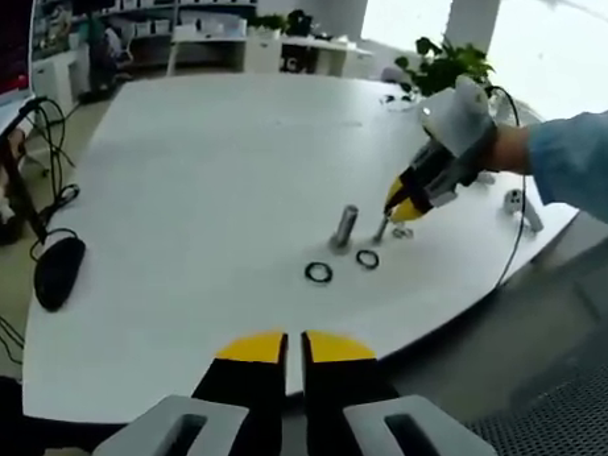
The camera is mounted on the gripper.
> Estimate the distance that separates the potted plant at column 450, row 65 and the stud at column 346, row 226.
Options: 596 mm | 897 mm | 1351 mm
897 mm
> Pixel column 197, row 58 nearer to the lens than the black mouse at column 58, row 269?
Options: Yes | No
No
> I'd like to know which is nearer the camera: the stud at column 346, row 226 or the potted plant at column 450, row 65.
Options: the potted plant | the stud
the stud
